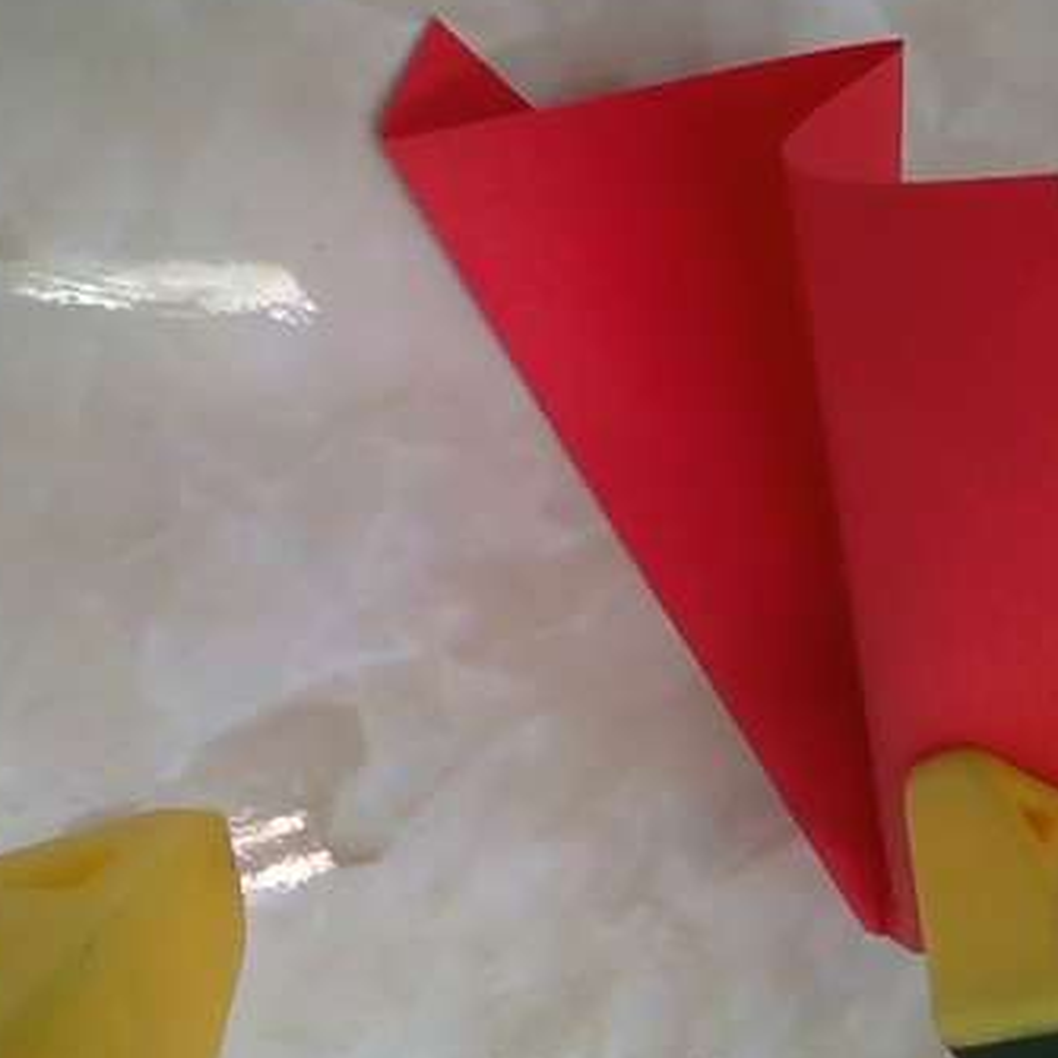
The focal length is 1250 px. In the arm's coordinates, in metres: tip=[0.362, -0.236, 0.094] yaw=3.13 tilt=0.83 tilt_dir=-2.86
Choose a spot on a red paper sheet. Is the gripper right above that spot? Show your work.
Red paper sheet: pixel (650, 283)
Going straight down, the gripper lands at: (173, 605)
Gap right in the image: about 0.065 m
Gap up in the image: about 0.033 m
Image right, in the arm's axes = (cos(yaw), sin(yaw)) = (cos(3.13), sin(3.13)) = (-1.000, 0.012)
Image up, in the arm's axes = (-sin(yaw), cos(yaw)) = (-0.012, -1.000)
Move = gap right * image right + gap up * image up = 0.065 * (-1.000, 0.012) + 0.033 * (-0.012, -1.000) = (-0.065, -0.032) m
Target = tip + move = (0.362, -0.236) + (-0.065, -0.032) = (0.297, -0.268) m
Distance to move = sqrt((-0.065)^2 + (-0.032)^2) = 0.072 m
Lined up (within 0.02 m)? 0.072 >= 0.02, so no
